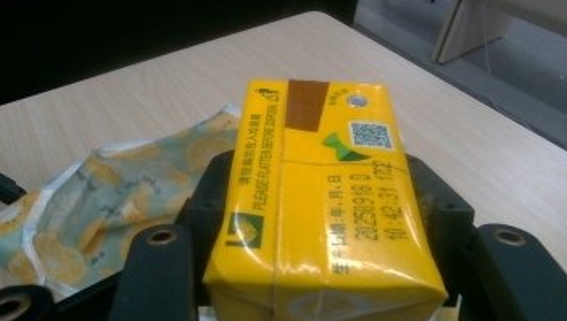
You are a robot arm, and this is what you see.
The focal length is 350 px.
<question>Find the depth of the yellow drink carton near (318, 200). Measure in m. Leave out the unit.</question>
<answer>0.076</answer>
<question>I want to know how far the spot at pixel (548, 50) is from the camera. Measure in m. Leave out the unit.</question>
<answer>1.879</answer>
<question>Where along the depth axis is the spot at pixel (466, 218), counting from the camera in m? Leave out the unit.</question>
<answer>0.074</answer>
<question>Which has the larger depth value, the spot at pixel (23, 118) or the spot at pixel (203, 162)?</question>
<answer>spot at pixel (23, 118)</answer>
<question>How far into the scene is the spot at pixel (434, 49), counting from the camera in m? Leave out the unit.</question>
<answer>1.701</answer>
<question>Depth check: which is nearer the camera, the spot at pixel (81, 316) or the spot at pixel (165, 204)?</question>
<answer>spot at pixel (81, 316)</answer>
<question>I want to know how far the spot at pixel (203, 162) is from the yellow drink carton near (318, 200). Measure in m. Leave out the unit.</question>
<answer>0.267</answer>
